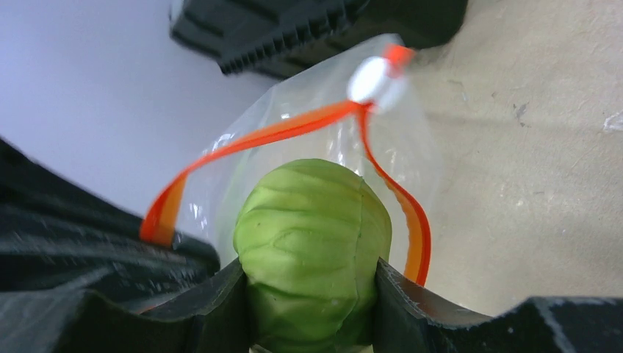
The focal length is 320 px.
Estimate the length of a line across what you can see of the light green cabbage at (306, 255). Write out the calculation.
True size ≈ 5.7 cm
Endpoints: (239, 255), (388, 255)
Size in pixels = 388 − 239 = 149 px
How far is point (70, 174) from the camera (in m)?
0.530
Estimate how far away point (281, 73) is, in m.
0.548
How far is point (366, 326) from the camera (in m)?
0.110
